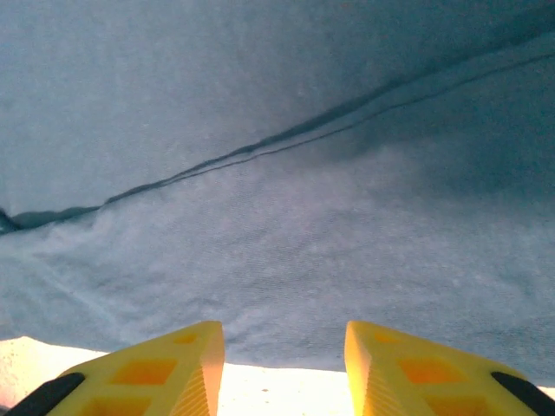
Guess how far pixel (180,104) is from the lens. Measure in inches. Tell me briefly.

6.1 inches or so.

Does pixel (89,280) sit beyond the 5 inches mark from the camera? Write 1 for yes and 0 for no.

1

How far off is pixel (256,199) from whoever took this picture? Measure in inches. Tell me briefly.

About 6.2 inches.

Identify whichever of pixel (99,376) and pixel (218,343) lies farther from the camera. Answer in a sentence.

I think pixel (218,343).

